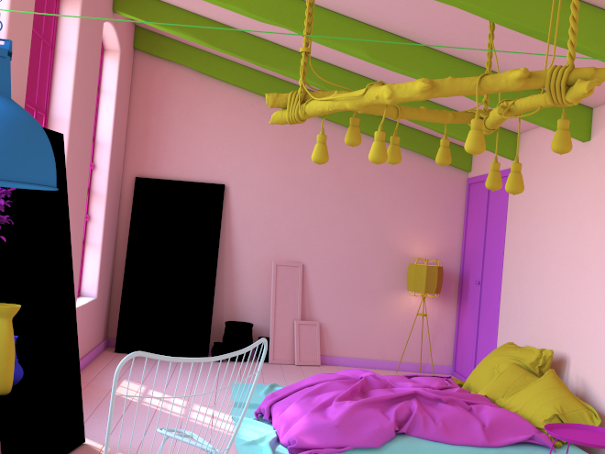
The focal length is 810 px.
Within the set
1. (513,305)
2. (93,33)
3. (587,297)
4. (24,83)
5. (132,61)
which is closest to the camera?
(24,83)

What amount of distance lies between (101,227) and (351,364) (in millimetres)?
3667

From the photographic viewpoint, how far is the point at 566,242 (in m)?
7.40

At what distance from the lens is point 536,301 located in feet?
26.2

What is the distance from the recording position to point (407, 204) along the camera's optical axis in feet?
35.0

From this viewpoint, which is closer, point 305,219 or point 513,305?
point 513,305

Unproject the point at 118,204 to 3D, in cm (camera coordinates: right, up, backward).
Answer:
(-234, 29, -1029)

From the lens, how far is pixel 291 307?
1040cm

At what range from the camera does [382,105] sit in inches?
194

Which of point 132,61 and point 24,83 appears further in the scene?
point 132,61

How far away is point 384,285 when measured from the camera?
10647mm

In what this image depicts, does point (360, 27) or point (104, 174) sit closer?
point (360, 27)

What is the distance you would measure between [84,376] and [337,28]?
430 centimetres

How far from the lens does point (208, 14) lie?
8452mm

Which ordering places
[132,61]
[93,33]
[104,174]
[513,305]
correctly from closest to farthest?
[93,33] < [513,305] < [104,174] < [132,61]

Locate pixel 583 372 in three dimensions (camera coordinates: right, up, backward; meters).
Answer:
(2.32, -1.20, -6.83)

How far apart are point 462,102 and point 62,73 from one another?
13.1ft

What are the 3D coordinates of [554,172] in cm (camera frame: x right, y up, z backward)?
(239, 52, -782)

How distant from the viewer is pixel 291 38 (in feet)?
27.0

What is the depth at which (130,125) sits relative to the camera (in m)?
10.4

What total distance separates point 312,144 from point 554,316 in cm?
419

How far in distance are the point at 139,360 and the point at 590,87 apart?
22.9 ft

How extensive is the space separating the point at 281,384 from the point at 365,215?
9.11 ft
